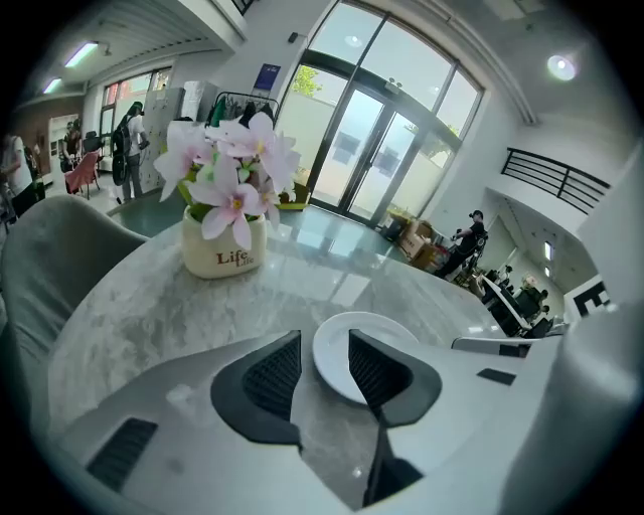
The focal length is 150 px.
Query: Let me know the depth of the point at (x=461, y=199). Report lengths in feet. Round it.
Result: 9 feet
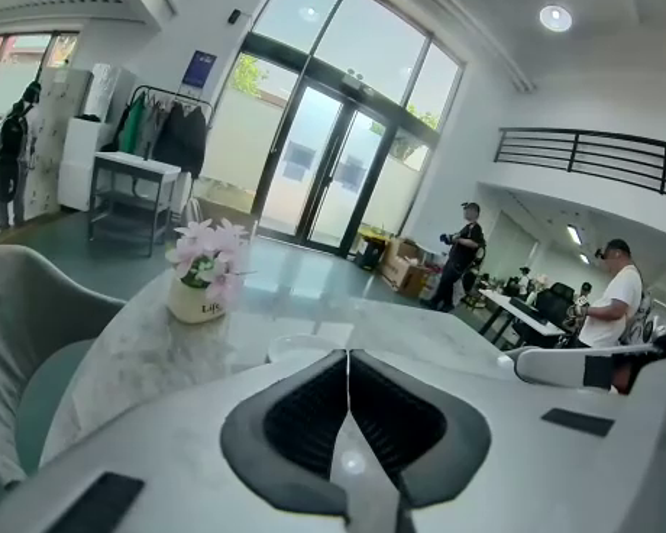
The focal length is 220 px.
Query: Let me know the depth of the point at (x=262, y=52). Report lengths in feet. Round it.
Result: 7 feet
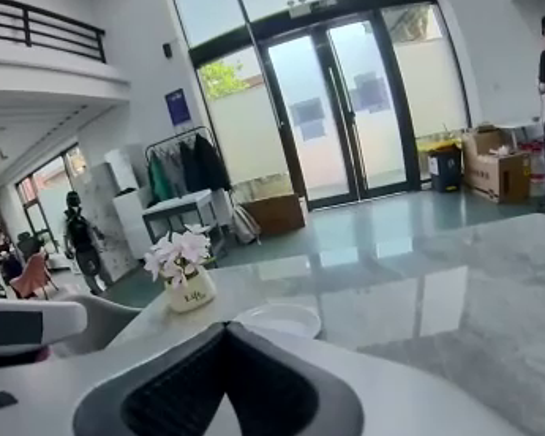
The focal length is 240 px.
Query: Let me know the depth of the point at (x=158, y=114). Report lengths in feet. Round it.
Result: 9 feet
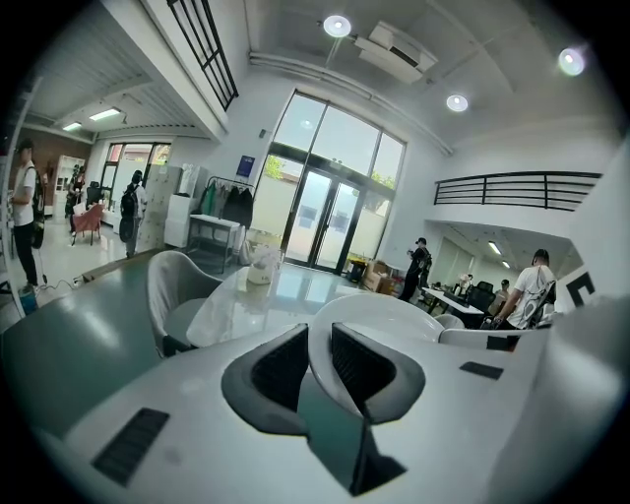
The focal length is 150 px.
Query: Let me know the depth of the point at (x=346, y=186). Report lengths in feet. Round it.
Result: 12 feet
